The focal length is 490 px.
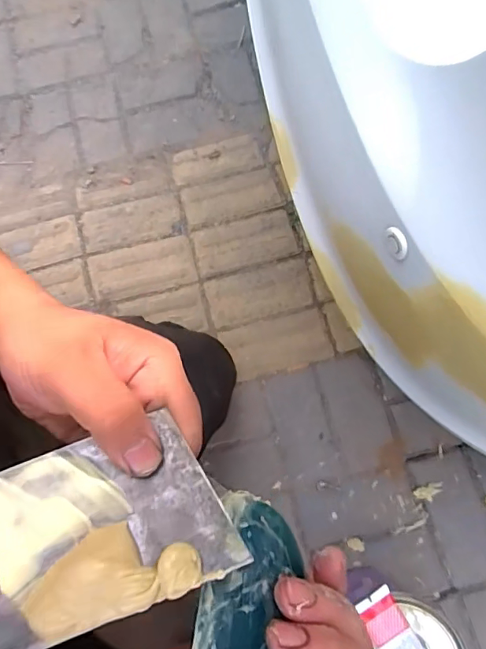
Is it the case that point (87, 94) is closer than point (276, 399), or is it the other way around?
point (276, 399)

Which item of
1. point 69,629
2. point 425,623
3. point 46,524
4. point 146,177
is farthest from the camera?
point 146,177

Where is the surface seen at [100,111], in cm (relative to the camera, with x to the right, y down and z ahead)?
(-31.5, -46.2, 100.6)

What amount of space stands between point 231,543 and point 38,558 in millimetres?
80

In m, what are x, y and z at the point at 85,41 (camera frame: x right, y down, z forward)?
(-0.365, -0.646, 1.048)

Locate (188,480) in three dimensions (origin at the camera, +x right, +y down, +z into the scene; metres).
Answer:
(-0.025, 0.066, 0.209)

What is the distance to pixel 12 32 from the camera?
3.472 ft

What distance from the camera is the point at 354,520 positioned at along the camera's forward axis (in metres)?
0.846

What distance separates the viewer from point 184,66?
104.5cm

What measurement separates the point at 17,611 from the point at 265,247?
0.804 m

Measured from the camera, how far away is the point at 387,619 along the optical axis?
65.1cm

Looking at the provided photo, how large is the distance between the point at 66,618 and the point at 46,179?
0.952 m

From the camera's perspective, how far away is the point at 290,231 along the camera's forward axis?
947mm

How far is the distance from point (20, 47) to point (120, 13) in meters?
0.246

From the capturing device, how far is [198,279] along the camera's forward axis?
907 millimetres

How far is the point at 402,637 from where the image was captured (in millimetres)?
642

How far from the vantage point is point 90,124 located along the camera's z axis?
99.9 cm

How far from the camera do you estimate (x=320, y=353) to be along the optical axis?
900 millimetres

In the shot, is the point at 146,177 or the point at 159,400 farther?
the point at 146,177

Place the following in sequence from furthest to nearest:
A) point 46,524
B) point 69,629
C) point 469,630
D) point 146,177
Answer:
point 146,177, point 469,630, point 46,524, point 69,629

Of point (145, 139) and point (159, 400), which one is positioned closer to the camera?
point (159, 400)

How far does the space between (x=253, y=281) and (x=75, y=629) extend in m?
0.769

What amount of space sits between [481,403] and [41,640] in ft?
1.112
